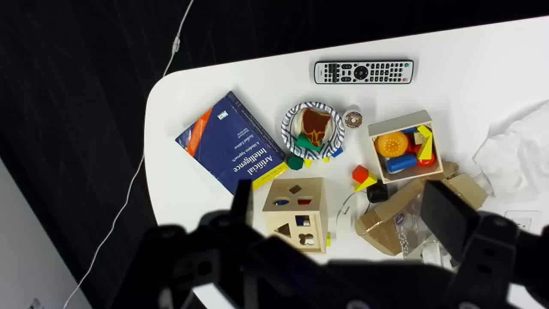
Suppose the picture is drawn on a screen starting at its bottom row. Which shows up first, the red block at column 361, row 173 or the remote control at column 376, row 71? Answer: The red block.
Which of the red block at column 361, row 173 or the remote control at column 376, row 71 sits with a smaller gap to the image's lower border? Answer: The red block.
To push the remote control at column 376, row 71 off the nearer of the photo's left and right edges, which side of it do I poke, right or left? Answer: Left.
